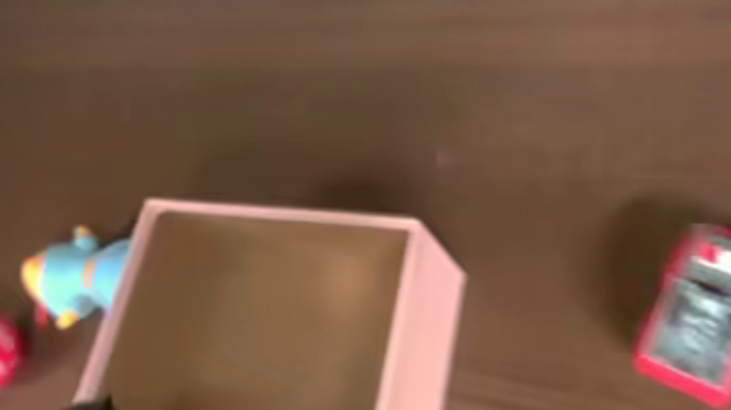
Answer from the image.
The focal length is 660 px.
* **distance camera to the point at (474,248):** 44.3 centimetres
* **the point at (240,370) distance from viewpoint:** 47.5 centimetres
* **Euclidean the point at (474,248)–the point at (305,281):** 12.5 centimetres
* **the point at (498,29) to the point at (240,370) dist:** 31.7 centimetres
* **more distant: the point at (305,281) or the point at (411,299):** The point at (305,281)
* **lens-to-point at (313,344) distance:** 46.1 centimetres
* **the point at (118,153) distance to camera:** 60.2 centimetres
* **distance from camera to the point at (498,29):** 50.2 centimetres
